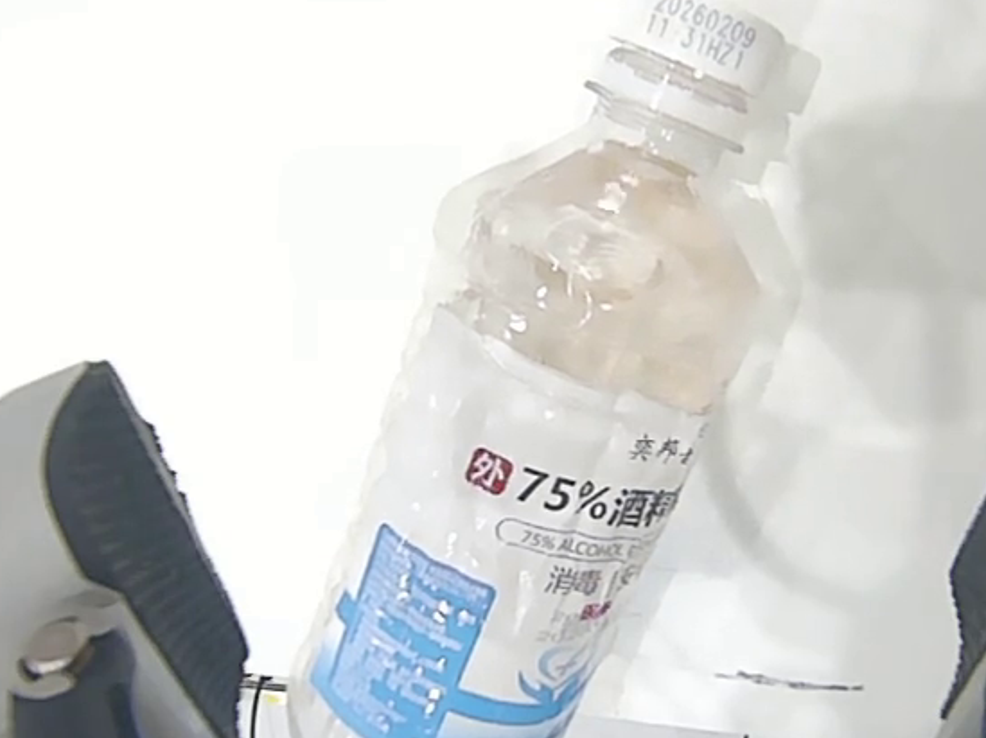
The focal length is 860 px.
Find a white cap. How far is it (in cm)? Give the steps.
Location: (688, 60)
Edges: (667, 115), (715, 1)
Apparent size = sqrt((715 - 667)**2 + (115 - 1)**2) = 124 px
Real size ~ 2.2 cm
Depth = focal length * real size / apparent size = 860 * 2.2 / 124 = 15.3 cm
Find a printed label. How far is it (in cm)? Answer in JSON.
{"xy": [521, 501], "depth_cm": 15.7}
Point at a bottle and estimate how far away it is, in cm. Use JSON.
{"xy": [584, 329], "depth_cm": 14.9}
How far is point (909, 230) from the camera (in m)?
0.197
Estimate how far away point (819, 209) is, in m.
0.200
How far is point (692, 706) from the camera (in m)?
0.231
